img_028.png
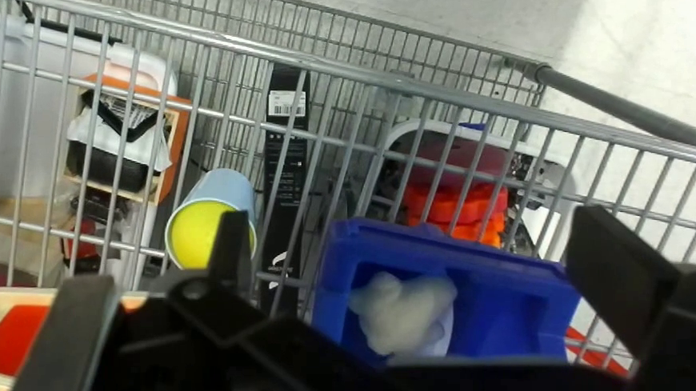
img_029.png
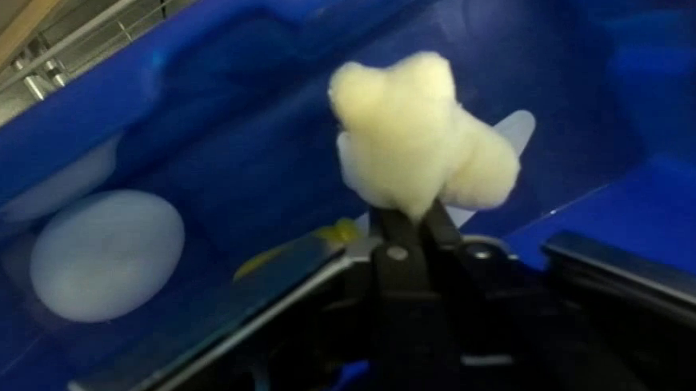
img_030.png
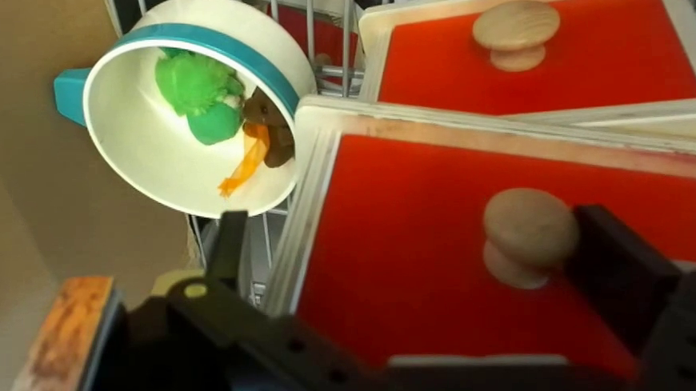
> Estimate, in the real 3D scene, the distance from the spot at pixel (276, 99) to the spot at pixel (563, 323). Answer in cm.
approximately 16.9cm
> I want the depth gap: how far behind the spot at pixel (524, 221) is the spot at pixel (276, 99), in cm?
approximately 11.9cm
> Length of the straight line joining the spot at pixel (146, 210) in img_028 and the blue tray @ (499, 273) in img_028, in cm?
approximately 55.1cm
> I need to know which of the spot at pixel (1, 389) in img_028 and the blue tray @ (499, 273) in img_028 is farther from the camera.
the blue tray @ (499, 273) in img_028
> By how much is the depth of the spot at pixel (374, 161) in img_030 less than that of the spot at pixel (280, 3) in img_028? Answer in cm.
79.8cm
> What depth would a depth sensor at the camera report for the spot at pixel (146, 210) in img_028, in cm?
approximately 75.8cm
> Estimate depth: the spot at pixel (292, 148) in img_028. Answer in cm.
approximately 84.6cm
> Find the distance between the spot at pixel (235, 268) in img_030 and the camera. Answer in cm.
approximately 12.6cm
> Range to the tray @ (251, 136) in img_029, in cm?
approximately 21.7cm
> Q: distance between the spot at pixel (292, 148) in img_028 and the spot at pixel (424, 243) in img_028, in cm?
approximately 53.6cm
